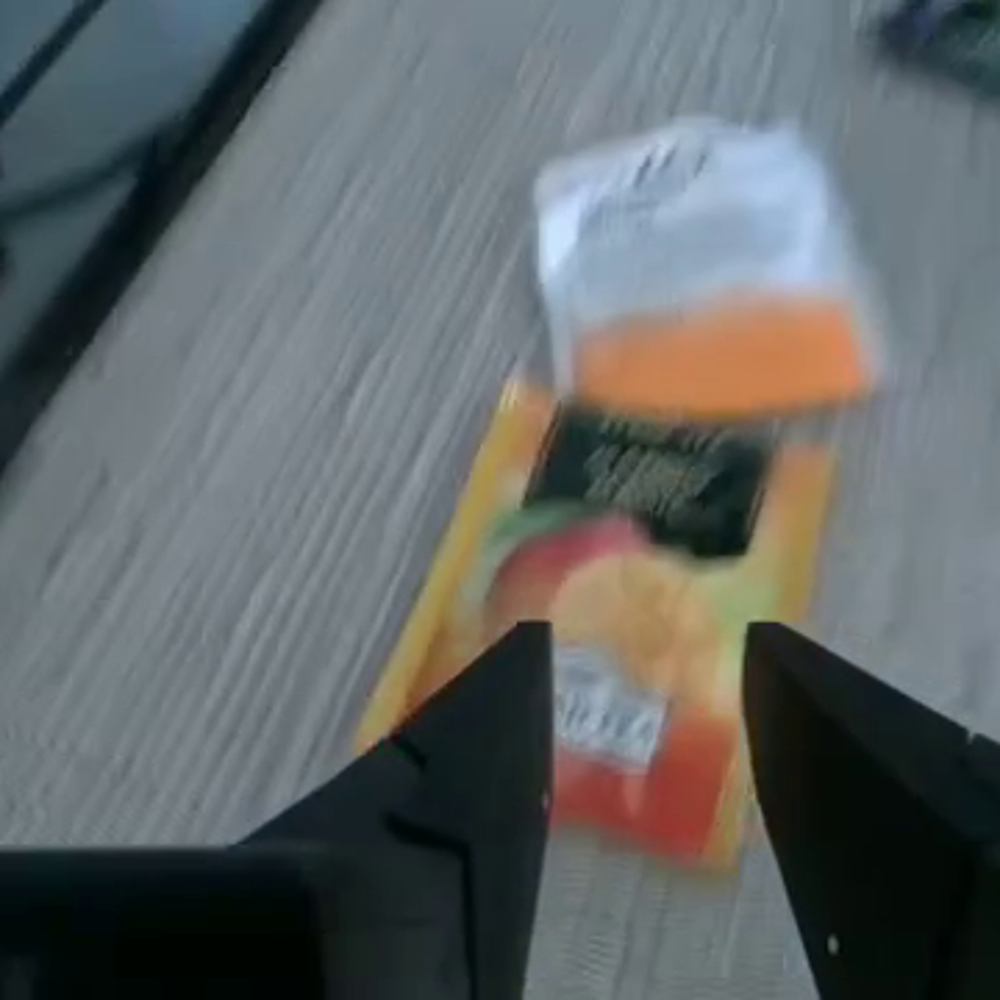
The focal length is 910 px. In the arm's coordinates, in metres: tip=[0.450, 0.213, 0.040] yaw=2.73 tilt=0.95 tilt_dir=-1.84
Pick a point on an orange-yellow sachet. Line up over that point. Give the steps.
Orange-yellow sachet: pixel (626, 618)
Spot straight below the gripper: (691, 755)
Error right in the image ≈ -0.009 m
Error up in the image ≈ 0.024 m
Image right, in the arm's axes = (cos(yaw), sin(yaw)) = (cos(2.73), sin(2.73)) = (-0.916, 0.400)
Image up, in the arm's axes = (-sin(yaw), cos(yaw)) = (-0.400, -0.916)
Move = error right * image right + error up * image up = -0.009 * (-0.916, 0.400) + 0.024 * (-0.400, -0.916) = (-0.001, -0.026) m
Target = tip + move = (0.450, 0.213) + (-0.001, -0.026) = (0.449, 0.187) m
Length of the move = sqrt((-0.001)^2 + (-0.026)^2) = 0.026 m
Lined up already (within 0.02 m)? 0.026 >= 0.02, so no
